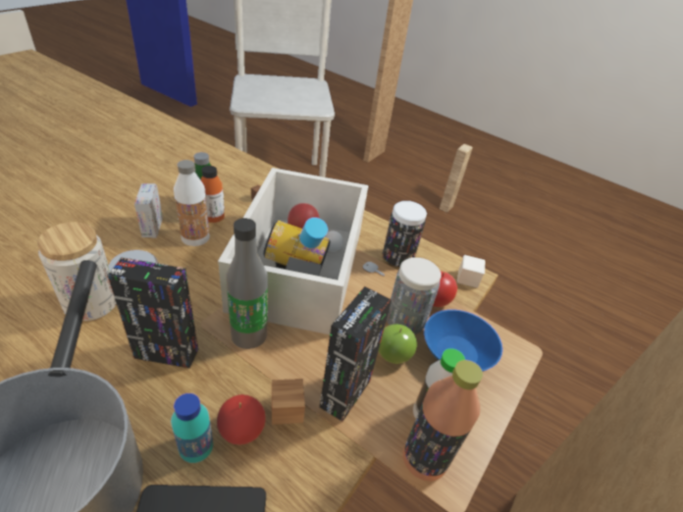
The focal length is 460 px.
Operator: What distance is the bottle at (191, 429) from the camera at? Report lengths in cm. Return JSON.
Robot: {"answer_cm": 54.3}
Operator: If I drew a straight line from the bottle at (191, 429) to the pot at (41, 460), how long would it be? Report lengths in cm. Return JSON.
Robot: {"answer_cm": 20.8}
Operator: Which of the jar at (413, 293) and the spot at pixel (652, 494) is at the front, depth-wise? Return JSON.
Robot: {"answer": "spot at pixel (652, 494)"}
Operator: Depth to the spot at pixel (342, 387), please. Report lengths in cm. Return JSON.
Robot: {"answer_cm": 61.0}
